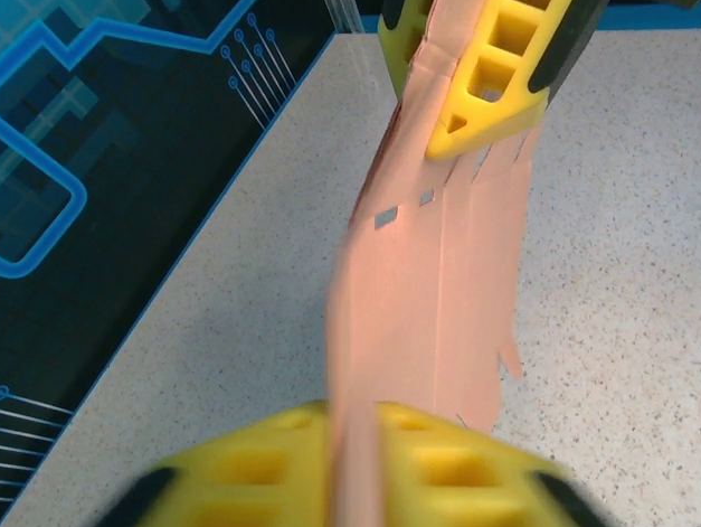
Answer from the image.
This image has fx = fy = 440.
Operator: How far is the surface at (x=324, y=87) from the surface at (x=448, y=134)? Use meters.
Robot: 0.644
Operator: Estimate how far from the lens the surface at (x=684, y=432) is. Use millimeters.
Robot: 335
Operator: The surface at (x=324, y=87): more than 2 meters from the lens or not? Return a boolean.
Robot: false
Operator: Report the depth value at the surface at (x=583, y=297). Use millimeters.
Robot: 411
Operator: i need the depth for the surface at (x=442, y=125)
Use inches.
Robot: 5.0
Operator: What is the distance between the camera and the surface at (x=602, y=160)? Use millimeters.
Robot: 479
